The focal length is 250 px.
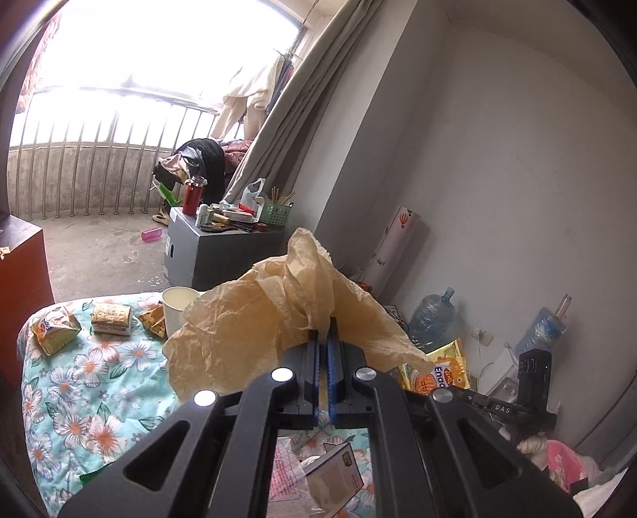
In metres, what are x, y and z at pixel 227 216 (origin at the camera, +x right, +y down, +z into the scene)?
(-0.461, -0.260, 1.153)

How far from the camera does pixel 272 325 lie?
0.120 m

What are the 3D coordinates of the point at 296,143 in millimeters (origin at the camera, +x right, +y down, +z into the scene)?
(-140, -774, 1381)

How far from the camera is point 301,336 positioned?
4.27 inches

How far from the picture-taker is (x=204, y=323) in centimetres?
12.0

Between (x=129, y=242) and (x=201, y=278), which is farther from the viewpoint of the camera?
(x=129, y=242)

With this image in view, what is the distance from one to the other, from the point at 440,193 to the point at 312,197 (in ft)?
2.960

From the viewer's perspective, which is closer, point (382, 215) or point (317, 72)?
point (317, 72)

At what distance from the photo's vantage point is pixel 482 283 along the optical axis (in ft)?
4.669

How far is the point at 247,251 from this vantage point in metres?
1.217

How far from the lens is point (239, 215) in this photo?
1.185 m

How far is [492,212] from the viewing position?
1.325m

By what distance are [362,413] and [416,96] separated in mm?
2018

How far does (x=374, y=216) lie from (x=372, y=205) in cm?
9.0

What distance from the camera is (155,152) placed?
1.553m

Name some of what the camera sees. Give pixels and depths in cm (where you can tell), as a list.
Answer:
- grey cabinet (215, 255): 105.3 cm
- crumpled tan paper (279, 315)
- orange cabinet (22, 263)

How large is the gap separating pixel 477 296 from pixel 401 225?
748mm

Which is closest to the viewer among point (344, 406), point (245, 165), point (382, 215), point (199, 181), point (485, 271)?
point (344, 406)
